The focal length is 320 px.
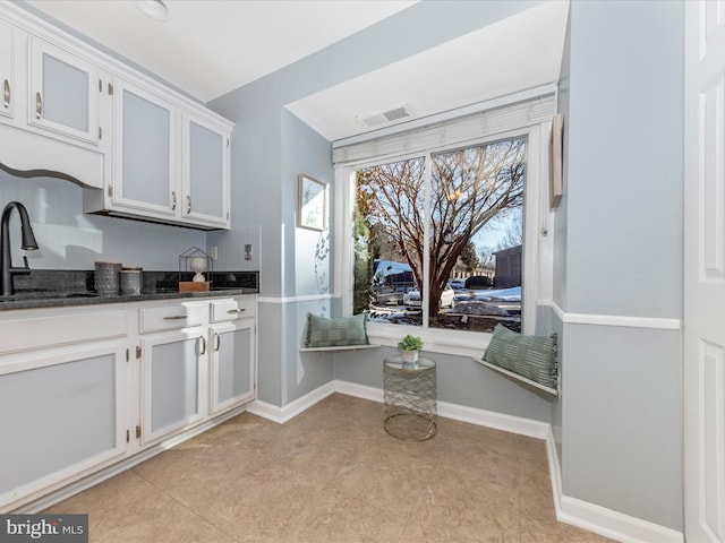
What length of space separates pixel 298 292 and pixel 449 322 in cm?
120

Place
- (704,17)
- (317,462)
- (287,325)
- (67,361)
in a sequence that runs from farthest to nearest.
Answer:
(287,325) → (317,462) → (67,361) → (704,17)

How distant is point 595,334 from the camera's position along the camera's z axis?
4.40ft

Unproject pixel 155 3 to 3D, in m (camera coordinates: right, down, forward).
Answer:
(-1.13, -1.47, 1.73)

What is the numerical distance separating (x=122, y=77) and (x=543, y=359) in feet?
9.46

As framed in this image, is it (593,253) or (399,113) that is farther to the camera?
(399,113)

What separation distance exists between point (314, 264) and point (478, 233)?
1319 millimetres

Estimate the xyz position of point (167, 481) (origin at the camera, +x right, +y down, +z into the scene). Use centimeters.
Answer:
(-99, 107, 160)

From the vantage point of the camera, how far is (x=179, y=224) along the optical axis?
2.42 m

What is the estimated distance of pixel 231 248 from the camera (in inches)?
101

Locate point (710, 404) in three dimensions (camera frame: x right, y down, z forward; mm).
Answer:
(1175, 449, 1065)

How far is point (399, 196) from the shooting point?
269cm

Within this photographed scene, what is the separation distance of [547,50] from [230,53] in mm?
1962

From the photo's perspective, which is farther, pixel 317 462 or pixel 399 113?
pixel 399 113

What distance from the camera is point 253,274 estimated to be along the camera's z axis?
96.0 inches

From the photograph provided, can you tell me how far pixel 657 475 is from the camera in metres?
1.23

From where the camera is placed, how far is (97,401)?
59.9 inches

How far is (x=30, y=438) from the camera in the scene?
131 centimetres

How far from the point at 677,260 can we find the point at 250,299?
236cm

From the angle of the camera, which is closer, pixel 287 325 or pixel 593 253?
pixel 593 253

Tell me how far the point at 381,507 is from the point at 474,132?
2341 millimetres

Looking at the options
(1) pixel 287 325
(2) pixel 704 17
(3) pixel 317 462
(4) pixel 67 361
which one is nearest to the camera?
(2) pixel 704 17

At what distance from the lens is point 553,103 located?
1987mm
